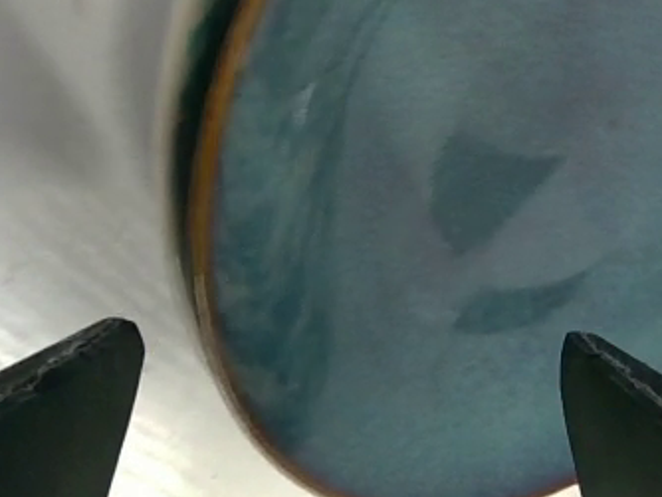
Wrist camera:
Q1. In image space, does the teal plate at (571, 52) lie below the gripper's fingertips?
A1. No.

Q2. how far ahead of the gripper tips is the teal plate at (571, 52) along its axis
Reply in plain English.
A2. Along the tool axis, the teal plate at (571, 52) sits beyond the tool tip by 7.8 cm.

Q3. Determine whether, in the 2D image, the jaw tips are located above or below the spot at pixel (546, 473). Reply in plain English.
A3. In the 2D image, the jaw tips are above the spot at pixel (546, 473).

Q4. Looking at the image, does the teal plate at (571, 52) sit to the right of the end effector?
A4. Yes.

